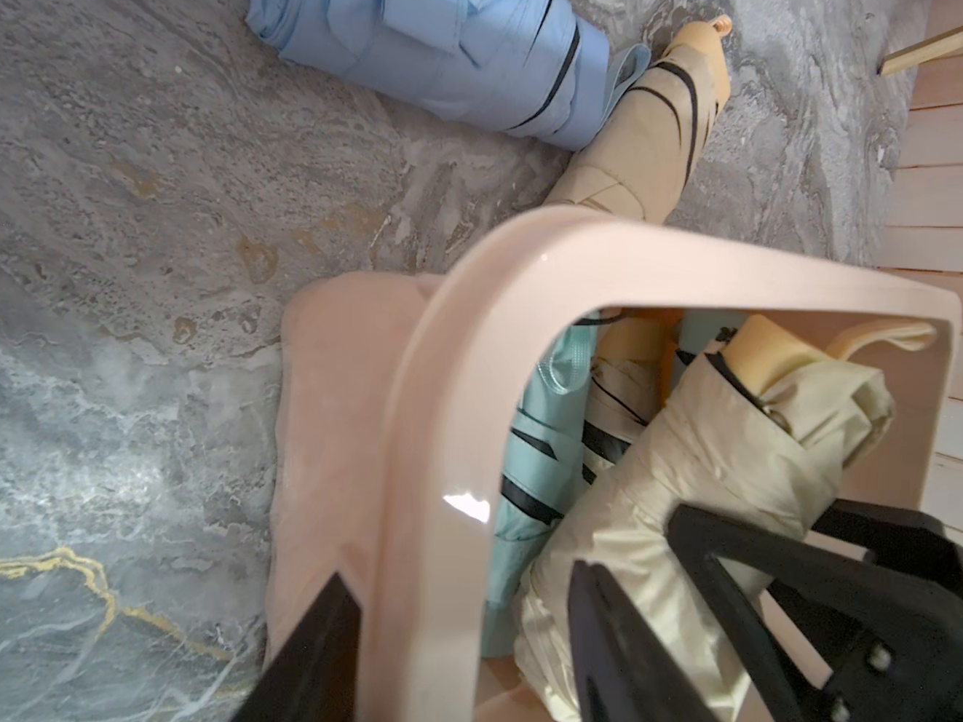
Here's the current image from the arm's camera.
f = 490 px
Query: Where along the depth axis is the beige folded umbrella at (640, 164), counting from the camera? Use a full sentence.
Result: The estimated depth of the beige folded umbrella at (640, 164) from the camera is 8.8 inches.
